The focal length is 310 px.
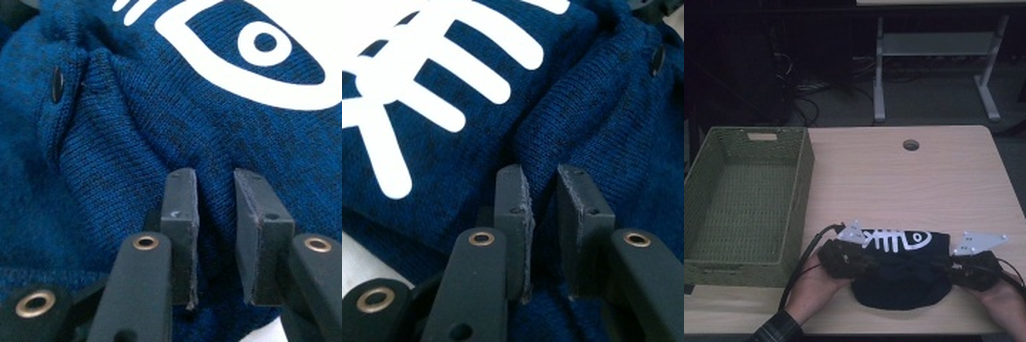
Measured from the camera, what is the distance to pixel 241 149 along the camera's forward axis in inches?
4.08

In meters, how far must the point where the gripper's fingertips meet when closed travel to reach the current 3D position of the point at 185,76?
0.04

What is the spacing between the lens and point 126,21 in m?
0.14

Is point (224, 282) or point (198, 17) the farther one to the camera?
point (198, 17)

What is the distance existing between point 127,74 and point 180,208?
0.06m

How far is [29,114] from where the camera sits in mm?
125

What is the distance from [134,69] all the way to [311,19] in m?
0.16

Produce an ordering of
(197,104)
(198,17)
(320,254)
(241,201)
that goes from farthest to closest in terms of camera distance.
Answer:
1. (198,17)
2. (197,104)
3. (241,201)
4. (320,254)

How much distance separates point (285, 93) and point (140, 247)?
83mm

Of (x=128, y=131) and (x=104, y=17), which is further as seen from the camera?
(x=104, y=17)

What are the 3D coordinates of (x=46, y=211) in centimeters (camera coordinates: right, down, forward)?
(-4.4, 1.4, 11.2)

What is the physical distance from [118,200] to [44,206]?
3.4cm

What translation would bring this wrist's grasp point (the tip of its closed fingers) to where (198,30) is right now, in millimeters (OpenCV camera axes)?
(-1, -64, 15)

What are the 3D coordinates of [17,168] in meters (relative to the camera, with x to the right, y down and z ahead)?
(-0.059, -0.001, 0.121)

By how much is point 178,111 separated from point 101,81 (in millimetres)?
30

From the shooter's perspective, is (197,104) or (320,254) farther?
(197,104)

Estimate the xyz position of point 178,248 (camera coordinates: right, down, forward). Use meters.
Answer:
(0.002, 0.018, 0.072)

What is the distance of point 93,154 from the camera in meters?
0.10

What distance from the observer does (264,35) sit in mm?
128

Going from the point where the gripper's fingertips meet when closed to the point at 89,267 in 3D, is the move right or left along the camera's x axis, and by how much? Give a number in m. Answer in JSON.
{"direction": "left", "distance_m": 0.038}

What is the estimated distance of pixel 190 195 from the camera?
0.266ft

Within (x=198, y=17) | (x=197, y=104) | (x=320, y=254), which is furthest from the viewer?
(x=198, y=17)

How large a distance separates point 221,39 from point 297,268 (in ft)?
0.32

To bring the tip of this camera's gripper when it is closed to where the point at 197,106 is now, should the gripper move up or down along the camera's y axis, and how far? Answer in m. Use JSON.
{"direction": "up", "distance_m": 0.029}

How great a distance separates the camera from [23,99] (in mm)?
127

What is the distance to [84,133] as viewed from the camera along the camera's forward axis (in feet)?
0.34

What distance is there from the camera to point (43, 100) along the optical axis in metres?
0.12
